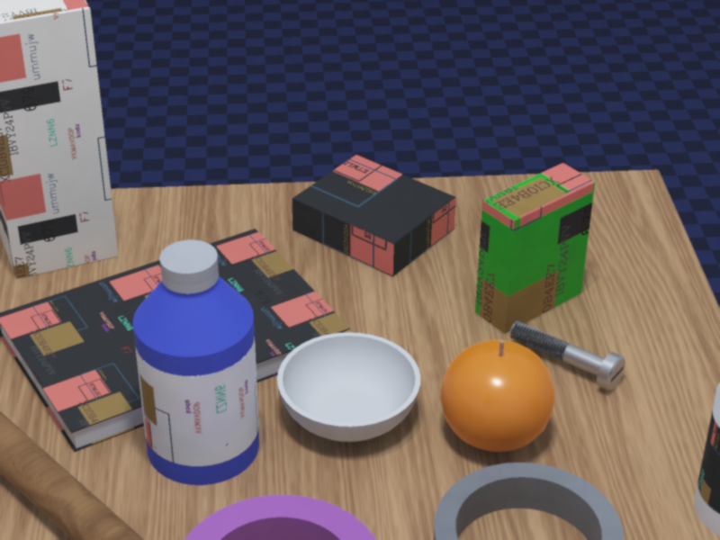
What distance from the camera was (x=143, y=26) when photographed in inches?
121.69

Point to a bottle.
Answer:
(197, 370)

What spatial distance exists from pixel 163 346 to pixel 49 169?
220 millimetres

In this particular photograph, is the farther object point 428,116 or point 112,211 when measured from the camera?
point 428,116

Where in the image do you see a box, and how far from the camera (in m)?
(373, 214), 0.982 m

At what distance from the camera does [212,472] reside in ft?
2.66

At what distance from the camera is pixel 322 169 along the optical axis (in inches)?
104.08

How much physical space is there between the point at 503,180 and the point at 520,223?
0.641 ft

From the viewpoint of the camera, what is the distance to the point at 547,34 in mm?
3074

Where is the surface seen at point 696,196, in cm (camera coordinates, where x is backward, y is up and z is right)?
(-258.1, 13.0, 59.6)

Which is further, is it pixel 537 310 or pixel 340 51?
pixel 340 51

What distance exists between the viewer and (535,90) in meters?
2.88

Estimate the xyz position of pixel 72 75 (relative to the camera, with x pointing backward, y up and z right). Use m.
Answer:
(-0.899, 0.120, -0.178)

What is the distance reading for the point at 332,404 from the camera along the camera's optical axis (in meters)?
0.86

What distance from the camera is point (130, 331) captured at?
89.9 cm

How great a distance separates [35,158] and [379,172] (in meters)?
0.24

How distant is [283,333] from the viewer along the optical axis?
35.37 inches

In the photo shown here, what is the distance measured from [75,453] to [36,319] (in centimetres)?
11.1

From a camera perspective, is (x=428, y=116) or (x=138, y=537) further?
(x=428, y=116)
